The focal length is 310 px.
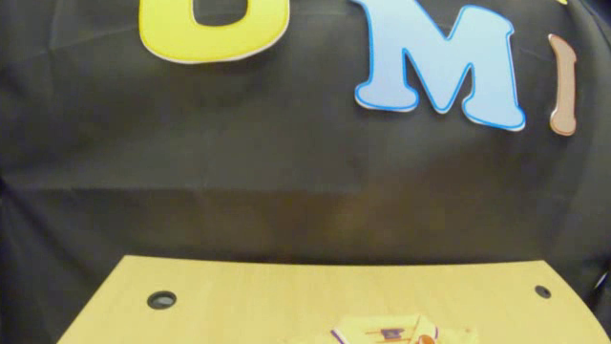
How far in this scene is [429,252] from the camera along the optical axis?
68.0 cm

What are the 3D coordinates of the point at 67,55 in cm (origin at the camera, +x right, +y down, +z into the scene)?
(-54.6, -37.1, 54.0)

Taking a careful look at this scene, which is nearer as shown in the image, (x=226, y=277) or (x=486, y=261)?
(x=226, y=277)

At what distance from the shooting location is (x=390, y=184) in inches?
25.11

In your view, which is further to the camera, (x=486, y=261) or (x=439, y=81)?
(x=486, y=261)

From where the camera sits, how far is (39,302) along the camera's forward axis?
58.2 centimetres

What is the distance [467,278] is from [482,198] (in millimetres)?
216

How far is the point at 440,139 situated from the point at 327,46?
32.1 centimetres

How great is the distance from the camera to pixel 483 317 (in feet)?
1.571

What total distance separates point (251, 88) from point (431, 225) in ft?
1.701

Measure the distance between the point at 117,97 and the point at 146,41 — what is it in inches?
6.33

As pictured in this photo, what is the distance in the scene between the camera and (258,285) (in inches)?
21.49

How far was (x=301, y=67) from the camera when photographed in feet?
1.970

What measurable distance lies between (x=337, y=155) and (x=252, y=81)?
238 millimetres

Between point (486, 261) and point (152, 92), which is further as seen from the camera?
point (486, 261)

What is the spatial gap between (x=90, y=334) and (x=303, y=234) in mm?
476

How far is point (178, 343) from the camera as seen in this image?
36.0 cm

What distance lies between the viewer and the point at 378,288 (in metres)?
0.575

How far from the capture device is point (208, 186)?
602 mm

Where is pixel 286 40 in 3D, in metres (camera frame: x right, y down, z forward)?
(-0.022, -0.315, 0.592)

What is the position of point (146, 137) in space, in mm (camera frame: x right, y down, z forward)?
(-325, -95, 576)
